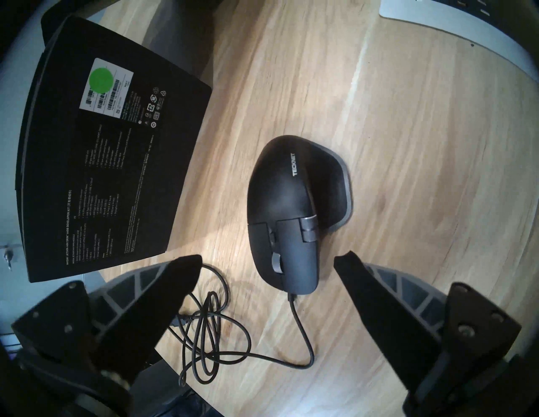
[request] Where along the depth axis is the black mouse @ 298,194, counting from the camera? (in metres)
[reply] Maybe 0.129 m.
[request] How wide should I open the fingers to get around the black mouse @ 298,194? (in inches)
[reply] Close to 2.8 in.
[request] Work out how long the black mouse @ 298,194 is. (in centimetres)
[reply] I'd say 11.6 cm.
